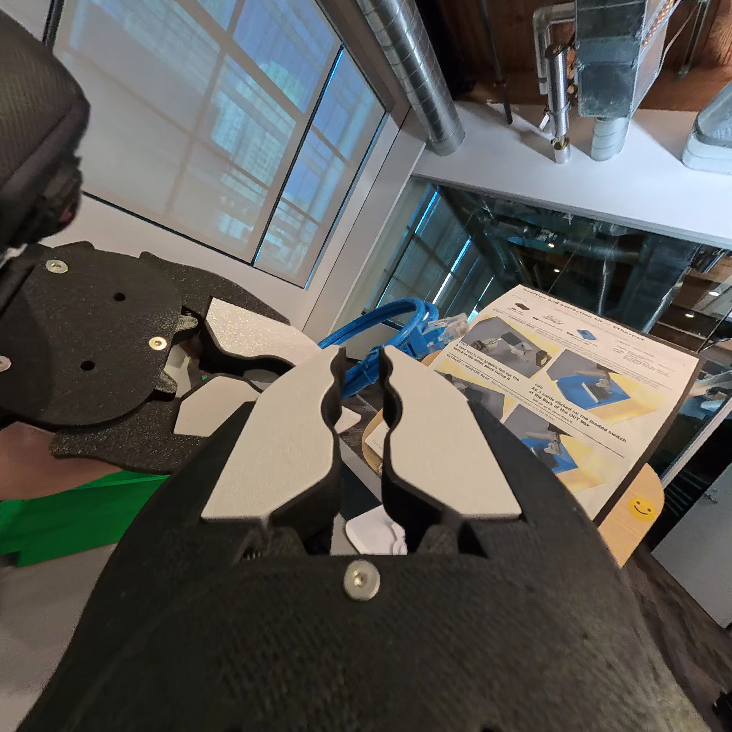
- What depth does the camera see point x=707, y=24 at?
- 189.3 centimetres
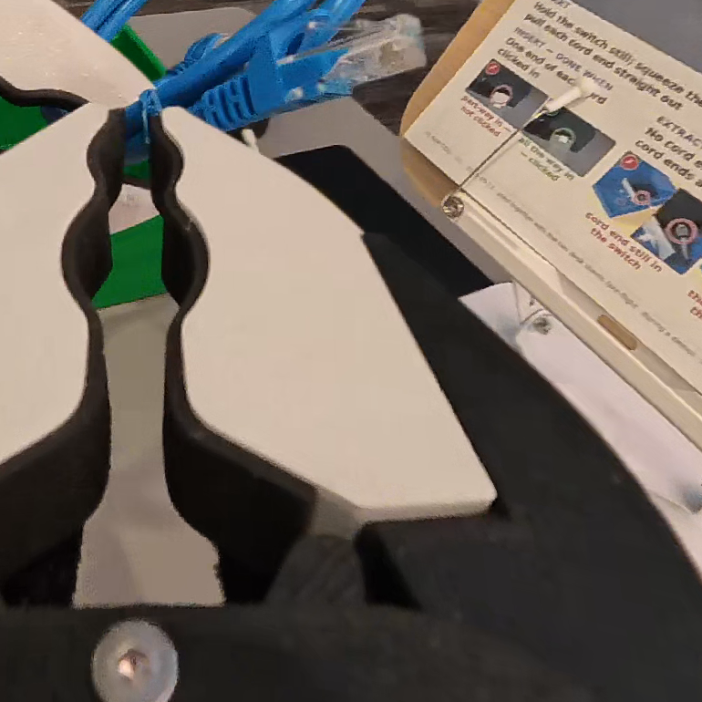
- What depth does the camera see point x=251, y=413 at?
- 7.6 centimetres
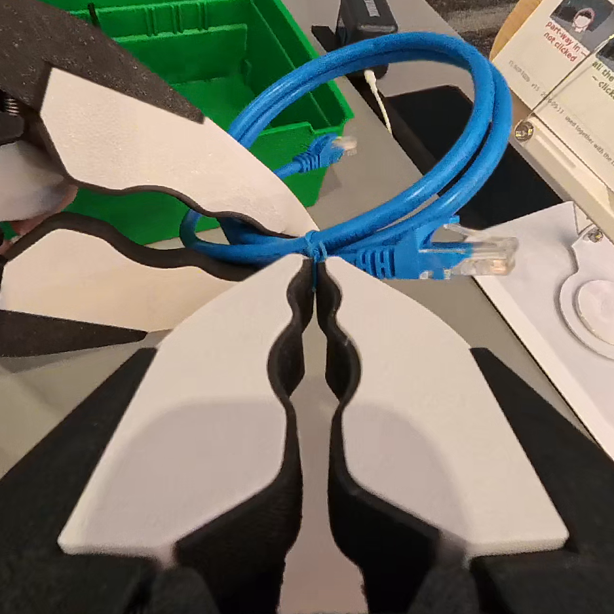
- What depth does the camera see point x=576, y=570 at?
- 6.1 centimetres
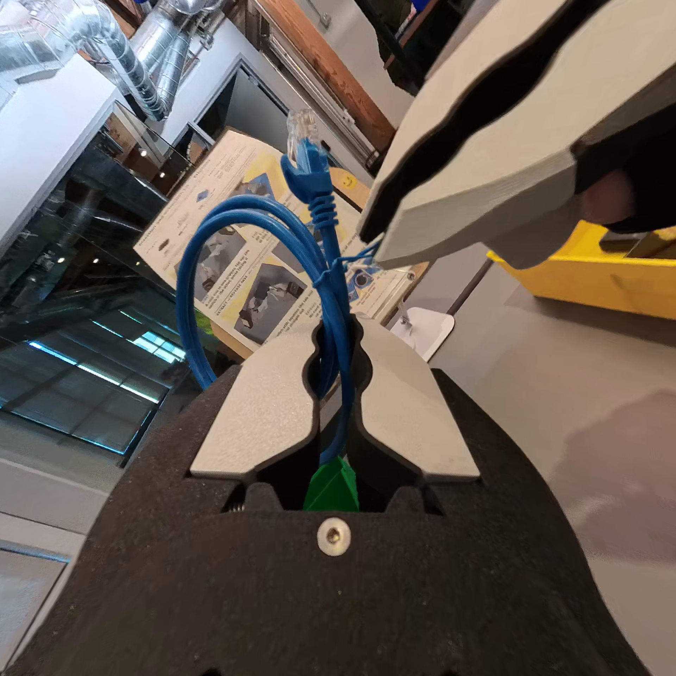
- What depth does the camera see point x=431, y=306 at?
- 60.5 centimetres
